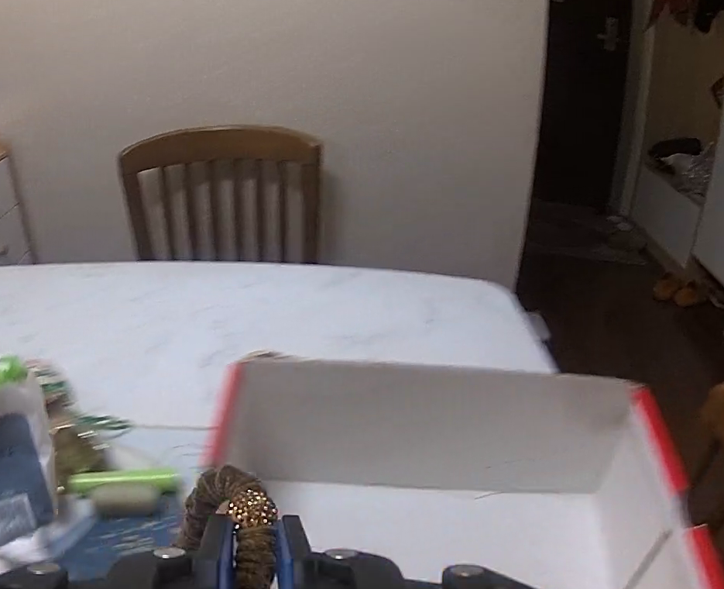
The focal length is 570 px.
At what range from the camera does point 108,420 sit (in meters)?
0.454

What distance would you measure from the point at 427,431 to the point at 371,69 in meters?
1.048

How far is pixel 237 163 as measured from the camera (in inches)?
50.30

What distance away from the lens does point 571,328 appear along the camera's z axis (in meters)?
2.100

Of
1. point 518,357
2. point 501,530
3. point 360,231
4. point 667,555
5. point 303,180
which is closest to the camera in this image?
point 667,555

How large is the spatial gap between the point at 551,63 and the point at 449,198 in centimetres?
180.5

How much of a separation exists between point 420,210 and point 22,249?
3.330 feet

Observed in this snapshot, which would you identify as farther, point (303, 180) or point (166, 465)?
point (303, 180)

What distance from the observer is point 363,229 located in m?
1.433

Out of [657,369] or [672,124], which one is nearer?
[657,369]

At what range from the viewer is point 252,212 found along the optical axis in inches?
52.73

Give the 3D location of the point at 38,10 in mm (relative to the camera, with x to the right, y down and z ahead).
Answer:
(-702, -704, 1080)

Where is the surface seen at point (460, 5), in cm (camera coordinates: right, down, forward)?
(24.4, -65.4, 118.0)

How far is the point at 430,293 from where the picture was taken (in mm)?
675

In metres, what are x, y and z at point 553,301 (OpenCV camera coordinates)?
(0.780, 0.005, 2.265)

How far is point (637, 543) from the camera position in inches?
12.80

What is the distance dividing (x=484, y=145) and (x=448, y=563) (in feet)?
3.784

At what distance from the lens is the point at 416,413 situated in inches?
15.00

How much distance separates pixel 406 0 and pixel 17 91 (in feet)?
3.043

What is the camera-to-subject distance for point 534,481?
1.339 feet

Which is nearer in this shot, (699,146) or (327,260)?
(327,260)

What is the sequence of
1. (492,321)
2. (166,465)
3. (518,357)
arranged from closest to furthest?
(166,465)
(518,357)
(492,321)

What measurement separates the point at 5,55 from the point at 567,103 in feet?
8.541
